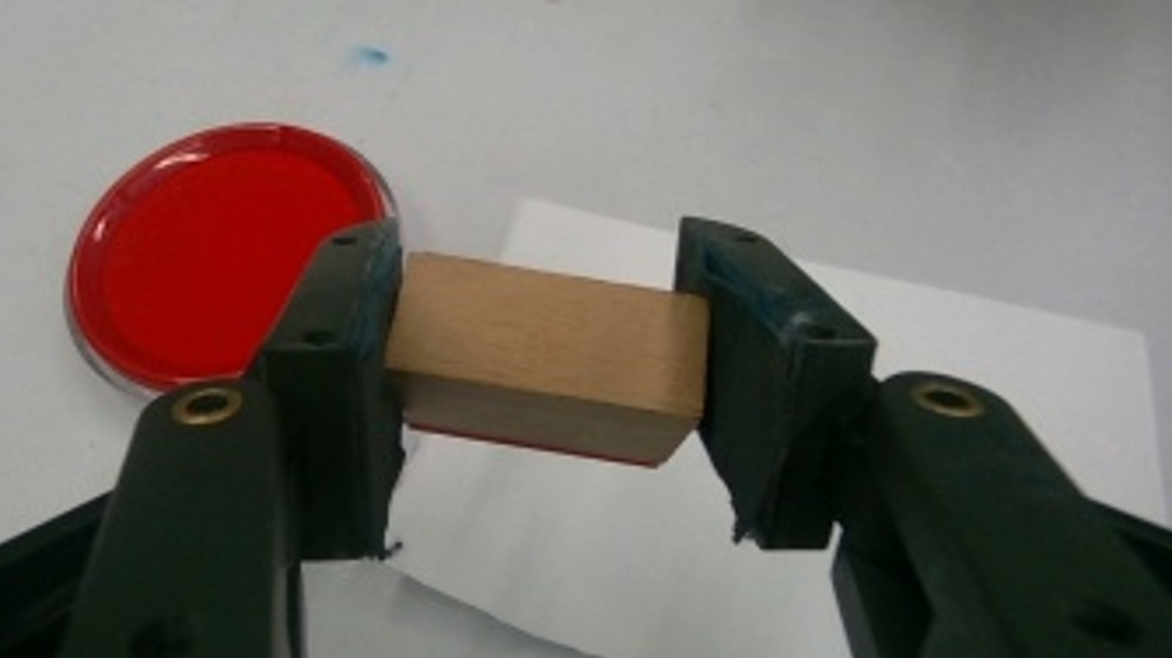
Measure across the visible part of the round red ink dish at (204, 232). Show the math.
Actual size ≈ 7.6 cm
Opposite edges: (96, 361), (319, 133)
Apparent size = √((319 − 96)² + (361 − 133)²) = 319 px
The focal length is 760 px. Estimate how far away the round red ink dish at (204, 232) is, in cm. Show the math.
Distance = focal length × actual size ÷ apparent size = 760 × 7.6 ÷ 319 = 18.1 cm
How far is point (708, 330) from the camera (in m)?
0.094
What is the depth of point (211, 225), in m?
0.183
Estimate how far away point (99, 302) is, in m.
0.172
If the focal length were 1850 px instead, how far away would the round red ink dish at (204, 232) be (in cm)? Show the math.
Distance = focal length × actual size ÷ apparent size = 1850 × 7.6 ÷ 319 = 44.1 cm
